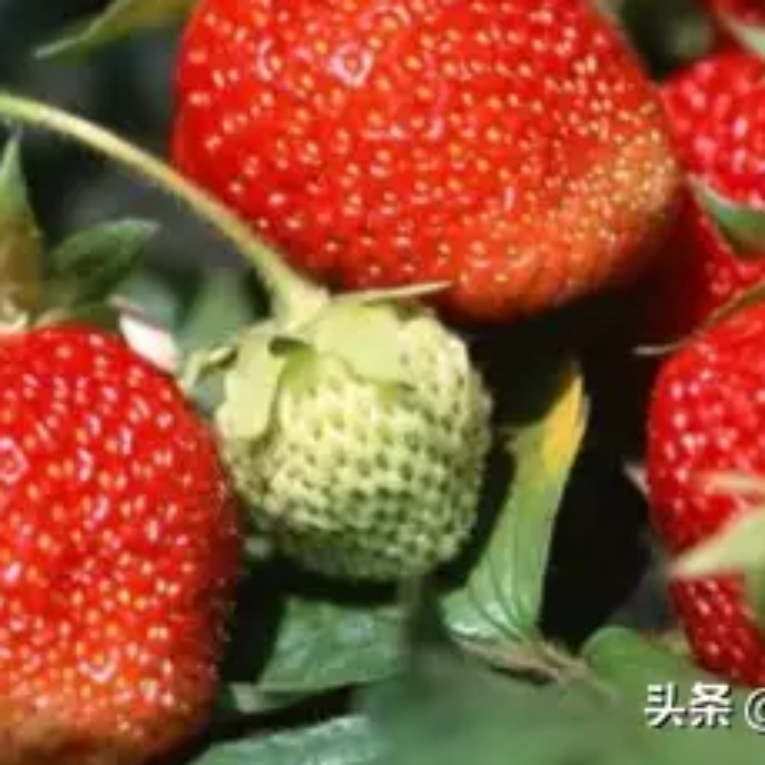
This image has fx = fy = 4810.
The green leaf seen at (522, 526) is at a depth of thirty-eight centimetres.
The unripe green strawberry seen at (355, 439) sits thirty-six centimetres from the camera.
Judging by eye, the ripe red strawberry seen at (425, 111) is thirty-seven centimetres from the camera.
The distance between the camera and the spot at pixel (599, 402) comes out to forty centimetres.
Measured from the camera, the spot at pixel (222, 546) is thirty-seven centimetres away.
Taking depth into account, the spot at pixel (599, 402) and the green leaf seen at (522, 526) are two centimetres apart.
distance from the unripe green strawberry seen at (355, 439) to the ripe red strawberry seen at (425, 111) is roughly three centimetres
